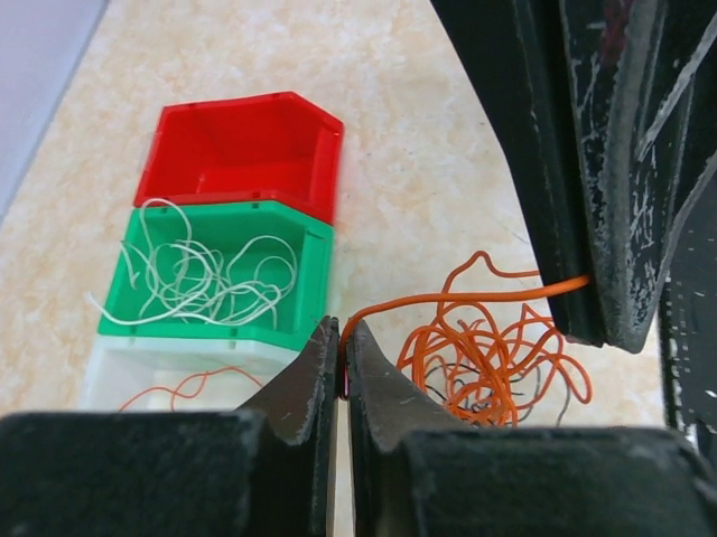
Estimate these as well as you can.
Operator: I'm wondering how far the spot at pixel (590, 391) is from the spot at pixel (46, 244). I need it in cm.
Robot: About 57.9 cm.
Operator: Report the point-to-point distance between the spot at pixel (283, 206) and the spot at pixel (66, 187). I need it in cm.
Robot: About 33.7 cm.
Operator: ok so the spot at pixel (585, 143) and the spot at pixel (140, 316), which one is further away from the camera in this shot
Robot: The spot at pixel (140, 316).
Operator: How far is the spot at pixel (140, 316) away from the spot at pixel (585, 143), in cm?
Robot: About 40.8 cm.
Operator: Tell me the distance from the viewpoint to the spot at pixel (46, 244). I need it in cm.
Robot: About 54.5 cm.
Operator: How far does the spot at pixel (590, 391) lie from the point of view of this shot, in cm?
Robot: About 37.8 cm.
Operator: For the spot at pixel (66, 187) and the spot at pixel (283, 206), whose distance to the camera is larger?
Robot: The spot at pixel (66, 187).
